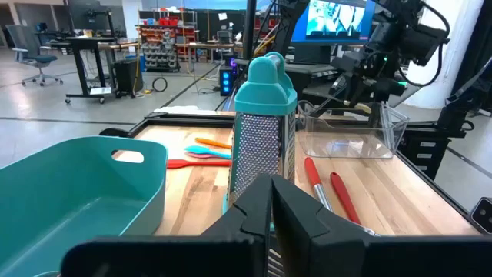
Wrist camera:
- fingers to the shiny shaft near (318, 187) how far
- The straight-line distance between the gripper tips and the shiny shaft near (318, 187) is 38.9 centimetres.
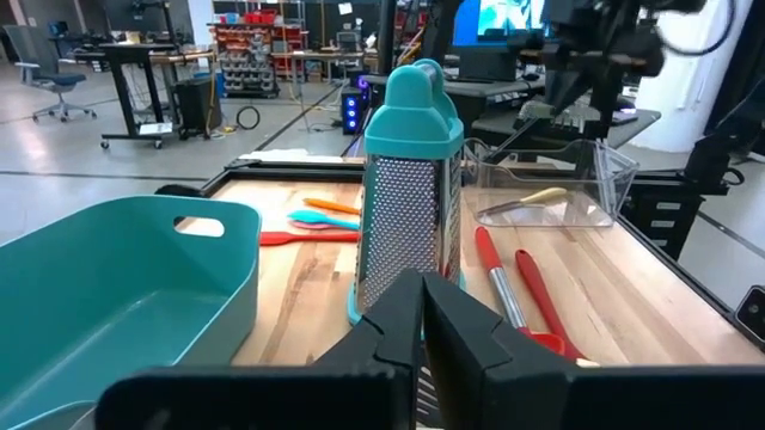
- fingers to the shiny shaft near (497, 275) how far
- The straight-line distance between the gripper tips and the shiny shaft near (497, 275) is 37.4 centimetres.
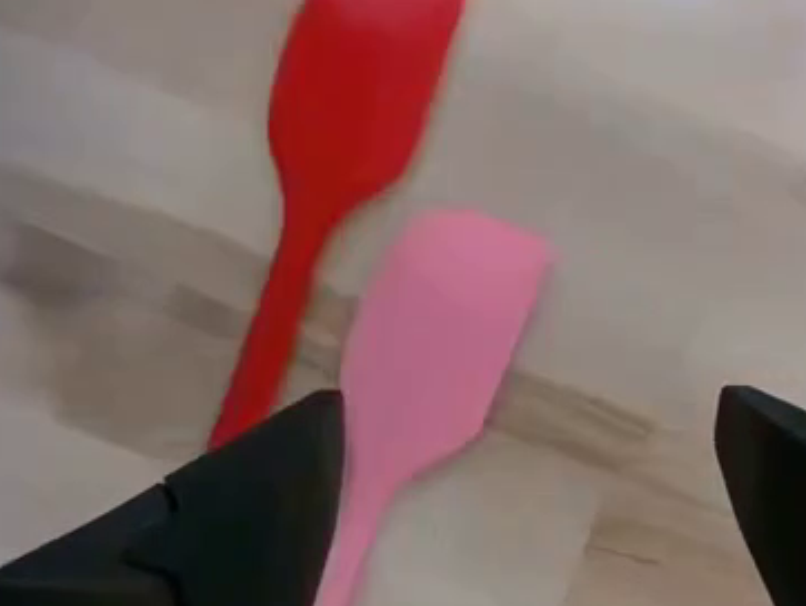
- fingers to the red spatula near (377, 18) how far
- The straight-line distance between the gripper tips and the red spatula near (377, 18) is 12.0 centimetres.
